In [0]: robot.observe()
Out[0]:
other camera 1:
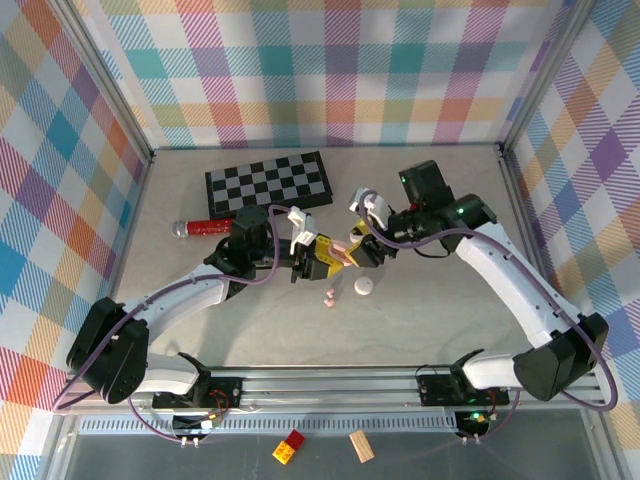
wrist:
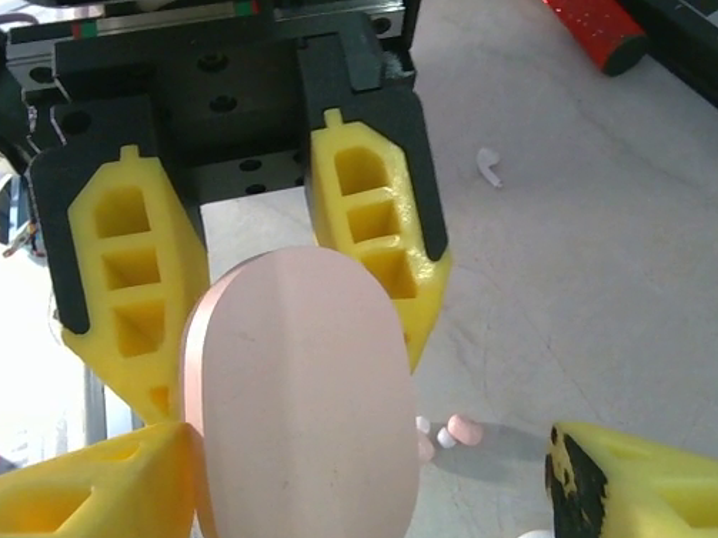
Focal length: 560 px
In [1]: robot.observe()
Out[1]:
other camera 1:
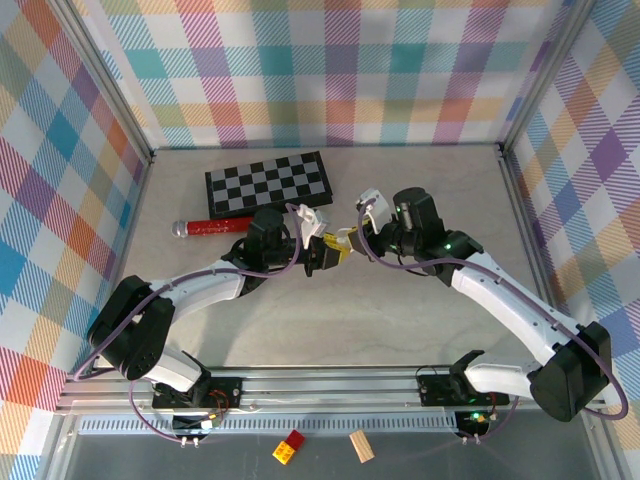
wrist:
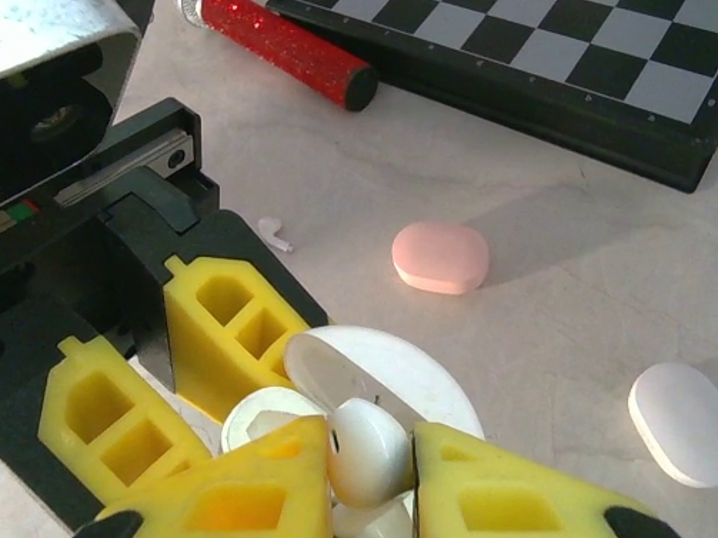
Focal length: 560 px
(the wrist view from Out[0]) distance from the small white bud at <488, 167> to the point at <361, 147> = 0.317 metres
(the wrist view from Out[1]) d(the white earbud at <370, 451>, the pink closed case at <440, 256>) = 0.262 metres
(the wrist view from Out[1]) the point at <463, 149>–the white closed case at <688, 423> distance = 0.225 metres
